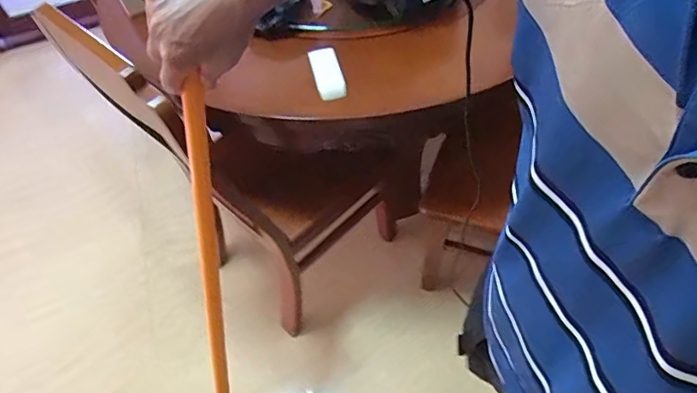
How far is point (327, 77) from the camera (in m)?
0.937
